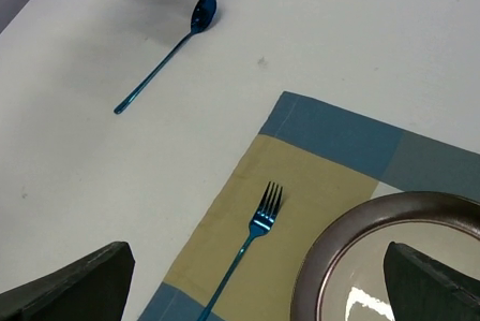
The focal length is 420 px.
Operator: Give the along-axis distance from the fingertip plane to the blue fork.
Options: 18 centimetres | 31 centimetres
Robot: 18 centimetres
